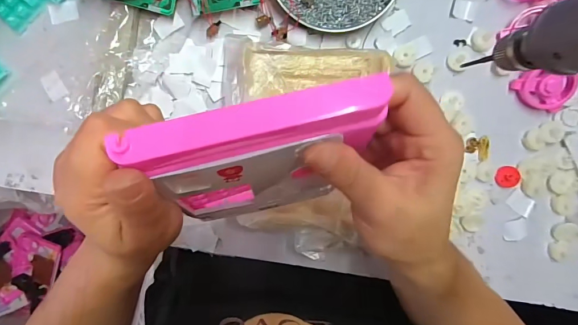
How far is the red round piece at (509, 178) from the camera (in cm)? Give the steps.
Edge pixels: (494, 177), (521, 177)
Real size ≈ 2.9 cm
Apparent size = 521 − 494 = 27 px
Focal length ≈ 330 px
Depth = focal length × real size ÷ apparent size = 330 × 2.9 ÷ 27 = 35.4 cm
